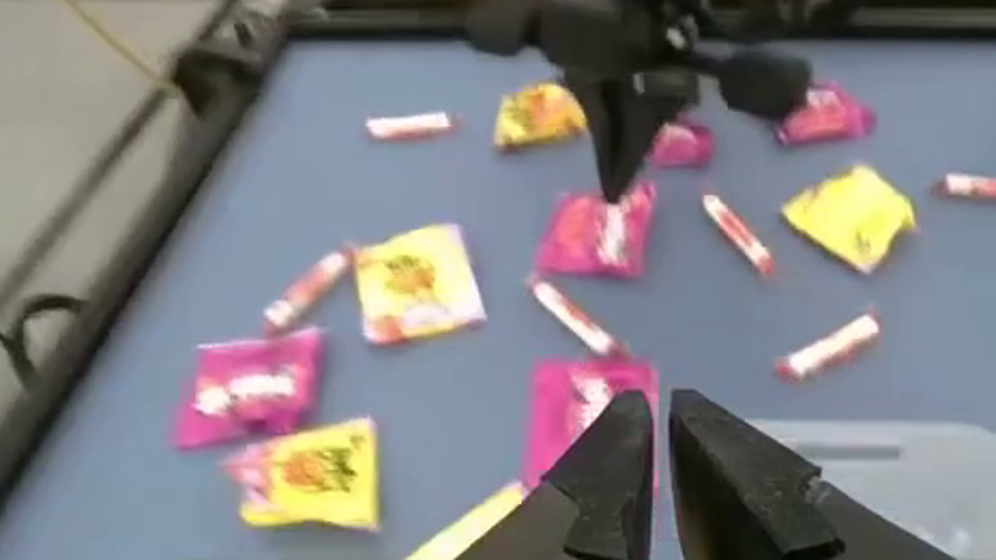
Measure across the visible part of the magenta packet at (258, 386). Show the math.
Actual size: about 7.8 cm
Opposite edges: (188, 398), (315, 378)
Apparent size = sqrt((315 - 188)^2 + (398 - 378)^2) = 129 px
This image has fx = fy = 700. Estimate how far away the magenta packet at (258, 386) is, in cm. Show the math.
Depth = focal length * actual size / apparent size = 700 * 7.8 / 129 = 42.3 cm
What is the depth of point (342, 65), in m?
0.638
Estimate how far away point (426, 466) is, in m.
0.385
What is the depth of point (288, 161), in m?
0.555
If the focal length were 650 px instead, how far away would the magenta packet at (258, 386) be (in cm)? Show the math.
Depth = focal length * actual size / apparent size = 650 * 7.8 / 129 = 39.3 cm
